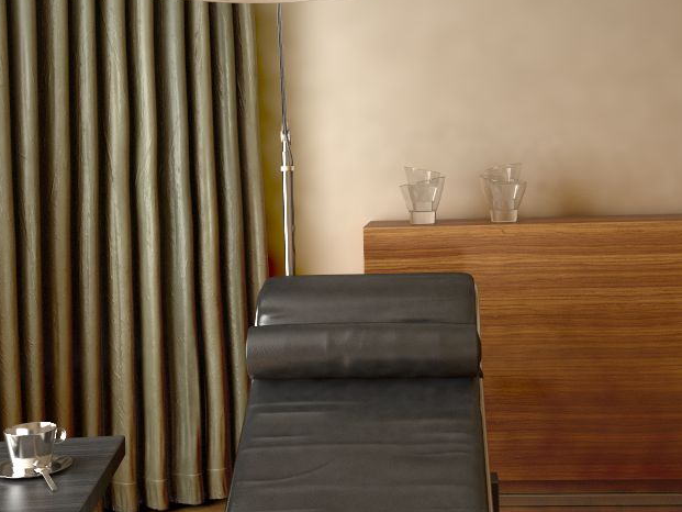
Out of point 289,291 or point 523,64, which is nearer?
point 289,291

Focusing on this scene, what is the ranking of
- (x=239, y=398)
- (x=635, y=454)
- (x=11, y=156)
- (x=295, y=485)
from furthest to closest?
(x=239, y=398) → (x=635, y=454) → (x=11, y=156) → (x=295, y=485)

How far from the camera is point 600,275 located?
3.02 metres

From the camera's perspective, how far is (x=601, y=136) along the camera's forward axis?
11.2ft

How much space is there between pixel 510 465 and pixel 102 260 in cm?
144

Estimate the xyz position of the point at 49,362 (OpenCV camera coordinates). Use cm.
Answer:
(-87, 32, 297)

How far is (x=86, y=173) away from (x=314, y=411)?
114cm

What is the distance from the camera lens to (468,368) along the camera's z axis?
91.3 inches

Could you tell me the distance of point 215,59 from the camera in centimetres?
321

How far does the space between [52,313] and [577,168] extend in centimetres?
183

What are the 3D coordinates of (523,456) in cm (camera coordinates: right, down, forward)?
(58, 63, 309)

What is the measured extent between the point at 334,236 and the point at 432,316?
3.67 ft

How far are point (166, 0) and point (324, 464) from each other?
5.38ft

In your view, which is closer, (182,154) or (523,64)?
(182,154)

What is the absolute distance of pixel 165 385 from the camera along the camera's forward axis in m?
3.21

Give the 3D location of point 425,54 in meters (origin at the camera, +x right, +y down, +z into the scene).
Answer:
(0.30, -0.72, 3.44)

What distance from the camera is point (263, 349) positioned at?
2357mm

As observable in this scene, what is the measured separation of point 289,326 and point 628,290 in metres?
1.20

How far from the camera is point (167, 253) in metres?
3.17

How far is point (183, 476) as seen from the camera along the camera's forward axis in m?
3.19

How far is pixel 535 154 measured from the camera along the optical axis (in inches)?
135

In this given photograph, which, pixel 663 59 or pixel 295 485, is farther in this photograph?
pixel 663 59

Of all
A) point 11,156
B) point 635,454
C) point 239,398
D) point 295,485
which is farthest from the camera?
point 239,398
